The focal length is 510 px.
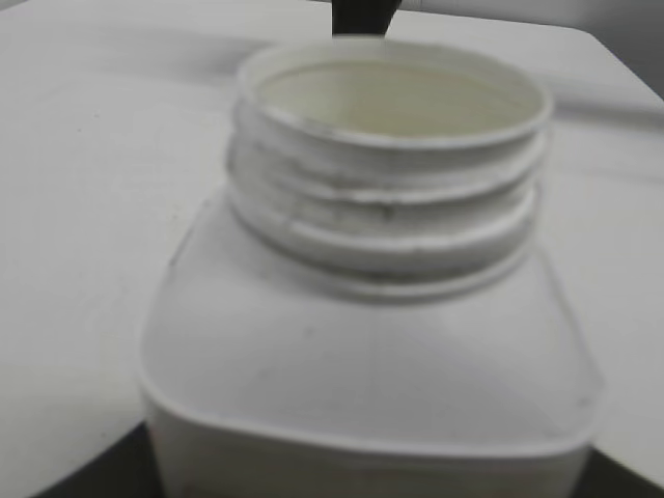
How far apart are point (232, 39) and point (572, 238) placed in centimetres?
33.7

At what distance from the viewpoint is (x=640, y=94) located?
43.0cm

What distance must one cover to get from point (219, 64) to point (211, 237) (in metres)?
0.222

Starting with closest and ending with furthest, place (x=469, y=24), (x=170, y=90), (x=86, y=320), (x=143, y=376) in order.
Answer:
(x=143, y=376) < (x=86, y=320) < (x=170, y=90) < (x=469, y=24)

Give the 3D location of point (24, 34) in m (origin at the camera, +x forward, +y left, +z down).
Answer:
(0.420, 0.251, -0.161)

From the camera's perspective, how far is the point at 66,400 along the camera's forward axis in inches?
6.30

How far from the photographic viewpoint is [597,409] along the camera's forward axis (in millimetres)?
173

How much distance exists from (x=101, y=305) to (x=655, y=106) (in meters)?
0.430

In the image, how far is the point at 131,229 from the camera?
23.0 cm

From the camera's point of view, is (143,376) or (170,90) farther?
(170,90)

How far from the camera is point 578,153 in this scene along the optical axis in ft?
1.091

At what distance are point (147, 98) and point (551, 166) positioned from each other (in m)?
0.264

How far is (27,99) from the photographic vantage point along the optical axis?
0.327m

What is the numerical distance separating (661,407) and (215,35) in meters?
0.430

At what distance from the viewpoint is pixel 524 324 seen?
0.661 ft

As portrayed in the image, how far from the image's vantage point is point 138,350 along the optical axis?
6.89 inches

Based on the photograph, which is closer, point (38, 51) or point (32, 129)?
point (32, 129)

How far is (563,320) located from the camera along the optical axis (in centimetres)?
20.6

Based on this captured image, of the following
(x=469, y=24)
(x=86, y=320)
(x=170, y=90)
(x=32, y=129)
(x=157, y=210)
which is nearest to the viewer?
(x=86, y=320)

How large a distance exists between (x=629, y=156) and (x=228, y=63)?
298 mm

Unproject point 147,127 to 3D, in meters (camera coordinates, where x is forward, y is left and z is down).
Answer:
(0.310, 0.111, -0.063)

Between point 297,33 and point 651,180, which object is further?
point 297,33

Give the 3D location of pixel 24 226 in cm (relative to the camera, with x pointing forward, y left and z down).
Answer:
(22.6, 13.5, -0.2)
